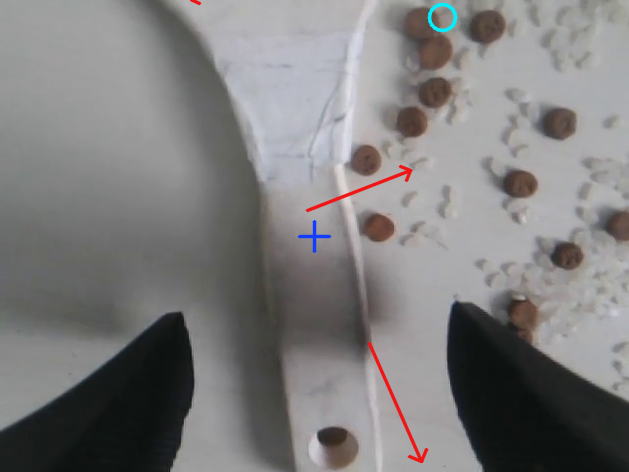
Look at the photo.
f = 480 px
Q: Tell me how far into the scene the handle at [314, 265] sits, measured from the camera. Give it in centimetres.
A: 11.9
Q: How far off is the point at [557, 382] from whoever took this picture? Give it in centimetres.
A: 8.0
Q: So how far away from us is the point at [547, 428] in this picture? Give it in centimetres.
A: 7.3
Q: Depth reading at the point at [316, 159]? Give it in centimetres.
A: 11.2
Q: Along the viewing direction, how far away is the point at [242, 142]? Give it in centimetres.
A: 12.2
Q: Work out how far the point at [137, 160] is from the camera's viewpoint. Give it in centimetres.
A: 12.2
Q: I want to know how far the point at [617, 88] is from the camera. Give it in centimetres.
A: 12.0
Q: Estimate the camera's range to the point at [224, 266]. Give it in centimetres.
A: 13.0
